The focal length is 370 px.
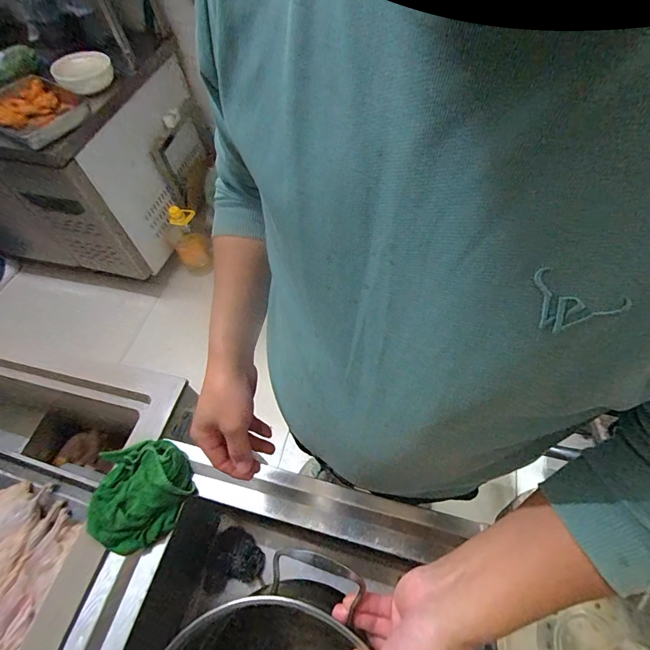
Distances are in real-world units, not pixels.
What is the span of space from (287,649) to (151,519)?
251 mm

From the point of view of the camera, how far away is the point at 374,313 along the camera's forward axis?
0.24 meters

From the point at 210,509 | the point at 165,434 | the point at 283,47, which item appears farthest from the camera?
the point at 210,509

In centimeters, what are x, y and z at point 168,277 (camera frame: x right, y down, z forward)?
(-80.5, -24.4, 191.6)

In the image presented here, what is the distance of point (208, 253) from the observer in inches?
76.76

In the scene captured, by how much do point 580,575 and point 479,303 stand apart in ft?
0.73

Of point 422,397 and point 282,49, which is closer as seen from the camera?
point 282,49

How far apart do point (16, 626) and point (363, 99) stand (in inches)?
44.16

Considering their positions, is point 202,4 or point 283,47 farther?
point 202,4

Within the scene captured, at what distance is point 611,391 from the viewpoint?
0.634ft

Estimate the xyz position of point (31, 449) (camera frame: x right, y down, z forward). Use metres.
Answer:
(-0.878, 0.371, 1.111)

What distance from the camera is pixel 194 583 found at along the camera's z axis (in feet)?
2.18

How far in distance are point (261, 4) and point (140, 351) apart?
1.82 metres

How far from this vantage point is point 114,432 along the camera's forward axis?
51.52 inches

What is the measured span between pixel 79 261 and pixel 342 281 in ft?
5.22

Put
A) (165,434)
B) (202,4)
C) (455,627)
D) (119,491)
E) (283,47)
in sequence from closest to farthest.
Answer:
(283,47) → (202,4) → (455,627) → (119,491) → (165,434)

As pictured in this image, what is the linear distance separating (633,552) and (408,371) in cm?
19.4

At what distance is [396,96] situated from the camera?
171mm

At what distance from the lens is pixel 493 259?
17.0cm

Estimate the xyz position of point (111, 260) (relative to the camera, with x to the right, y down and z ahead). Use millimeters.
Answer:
(-934, -283, 1623)

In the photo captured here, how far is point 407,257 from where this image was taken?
20.4 cm

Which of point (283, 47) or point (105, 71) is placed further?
point (105, 71)

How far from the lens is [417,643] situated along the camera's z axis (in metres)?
0.28
